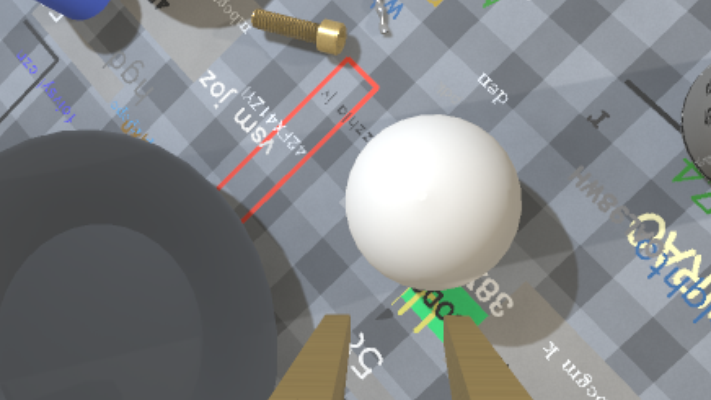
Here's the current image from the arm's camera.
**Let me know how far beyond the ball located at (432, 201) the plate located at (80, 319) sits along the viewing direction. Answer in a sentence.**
The plate located at (80, 319) is more remote from the camera than the ball located at (432, 201) by 8.3 cm.

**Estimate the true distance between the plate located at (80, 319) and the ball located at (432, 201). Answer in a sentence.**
The ball located at (432, 201) lies at a distance from the plate located at (80, 319) of about 16.4 cm.

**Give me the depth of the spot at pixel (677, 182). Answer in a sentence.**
In camera coordinates, the spot at pixel (677, 182) has a depth of 19.8 cm.

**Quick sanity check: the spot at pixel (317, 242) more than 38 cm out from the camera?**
No

